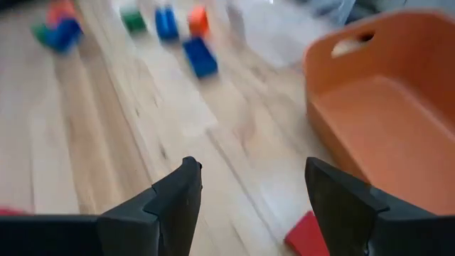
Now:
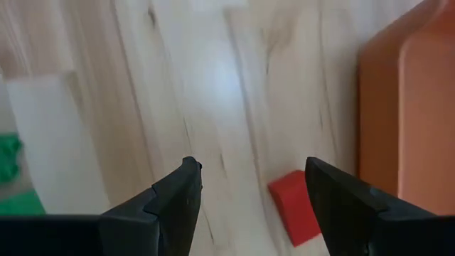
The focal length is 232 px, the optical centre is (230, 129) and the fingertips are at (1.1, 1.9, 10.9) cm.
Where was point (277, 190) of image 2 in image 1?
[290, 238]
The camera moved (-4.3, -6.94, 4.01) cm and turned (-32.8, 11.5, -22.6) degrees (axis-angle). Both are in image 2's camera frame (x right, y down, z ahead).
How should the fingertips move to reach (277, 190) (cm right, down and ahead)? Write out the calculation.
Match in image 1: (290, 238)
Lens distortion: small
Without the rotation = (290, 238) rotated by (32.8, -11.5, 22.6) degrees = (222, 104)
Parallax in y = 104 − 190 = -86 px
Pixels from centre = 104 − 129 = -25 px
Depth = (focal length × move down − pixels from centre × move ahead) ÷ parallax = (232 × (-6.94) − (-25) × 4.01) ÷ (-86) = (-1610.08 − (-100.25)) ÷ (-86) = -1509.83 ÷ (-86) = 17.6 cm
Right of the camera = (x − centre x) × depth ÷ focal length = (277 − 230) × 17.6 ÷ 232 = 3.6 cm
Down from the camera = (y − centre y) × depth ÷ focal length = (190 − 129) × 17.6 ÷ 232 = 4.6 cm
Offset = (right, down, depth) − fingertips = (3.6, 4.6, 17.6) − (1.1, 1.9, 10.9) = (2.5, 2.7, 6.7) cm
Would the fingertips close on that exact spot? no
